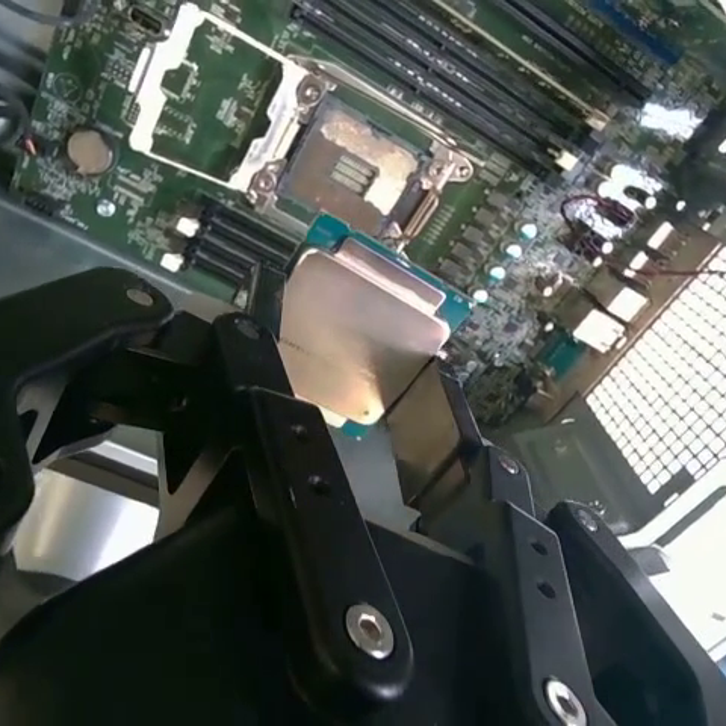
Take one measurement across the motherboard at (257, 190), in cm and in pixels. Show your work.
Physical size ~ 32.1 cm
Endpoints: (17, 190), (663, 190)
Apparent size = 663 - 17 = 646 px
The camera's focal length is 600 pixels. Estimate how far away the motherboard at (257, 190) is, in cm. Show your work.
Depth = focal length * physical size / apparent size = 600 * 32.1 / 646 = 29.8 cm
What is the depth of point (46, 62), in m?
0.266
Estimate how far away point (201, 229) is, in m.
0.294
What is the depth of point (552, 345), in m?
0.341
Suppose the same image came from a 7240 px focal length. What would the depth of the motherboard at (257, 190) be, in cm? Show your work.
Depth = focal length * physical size / apparent size = 7240 * 32.1 / 646 = 359.8 cm
